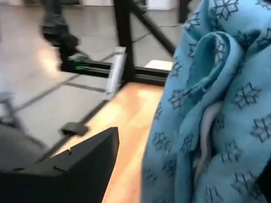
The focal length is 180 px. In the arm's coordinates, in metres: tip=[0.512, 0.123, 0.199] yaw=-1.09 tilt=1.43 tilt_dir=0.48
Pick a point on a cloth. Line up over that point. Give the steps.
Cloth: at (234, 96)
Where the gripper would land: (178, 133)
Error right in the image ≈ 0.020 m
Error up in the image ≈ -0.023 m (measured parallel to the ground, though from here the point appears above the landing spot)
Image right, in the arm's axes = (cos(yaw), sin(yaw)) = (cos(-1.09), sin(-1.09)) = (0.462, -0.887)
Image up, in the arm's axes = (-sin(yaw), cos(yaw)) = (0.887, 0.462)
Move = error right * image right + error up * image up = 0.020 * (0.462, -0.887) + (-0.023) * (0.887, 0.462) = (-0.011, -0.028) m
New position = tip + move = (0.512, 0.123) + (-0.011, -0.028) = (0.501, 0.095) m
Distance to move = sqrt((-0.011)^2 + (-0.028)^2) = 0.030 m
Already lined up (within 0.02 m)? 0.030 >= 0.02, so no
